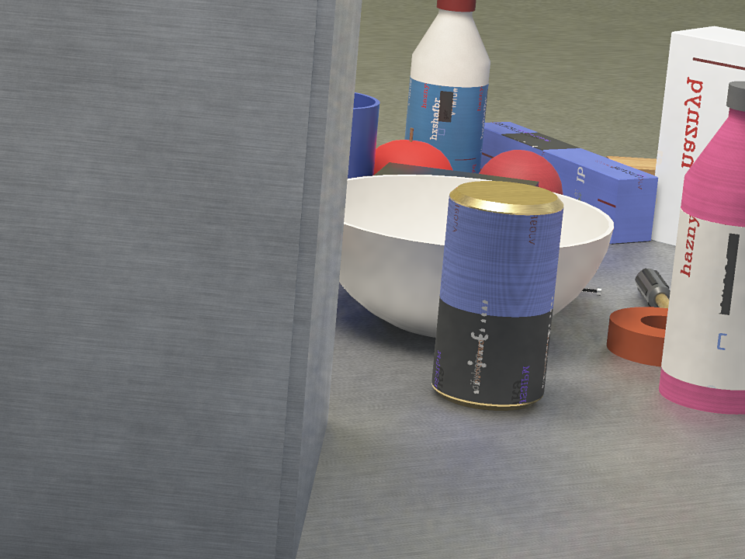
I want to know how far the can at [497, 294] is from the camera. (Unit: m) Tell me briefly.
About 1.30 meters from the camera.
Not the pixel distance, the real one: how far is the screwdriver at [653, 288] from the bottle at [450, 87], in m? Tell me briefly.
Straight line: 0.28 meters.
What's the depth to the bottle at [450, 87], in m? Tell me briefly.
About 1.75 meters from the camera.
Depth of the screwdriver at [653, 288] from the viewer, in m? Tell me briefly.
Estimated at 1.55 meters.
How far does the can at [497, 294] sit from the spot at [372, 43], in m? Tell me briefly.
~1.28 meters
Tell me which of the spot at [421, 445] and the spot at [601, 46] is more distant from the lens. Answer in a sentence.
The spot at [601, 46] is farther.
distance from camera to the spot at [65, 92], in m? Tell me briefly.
Approximately 0.99 meters.
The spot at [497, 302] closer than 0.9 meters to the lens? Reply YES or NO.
NO.
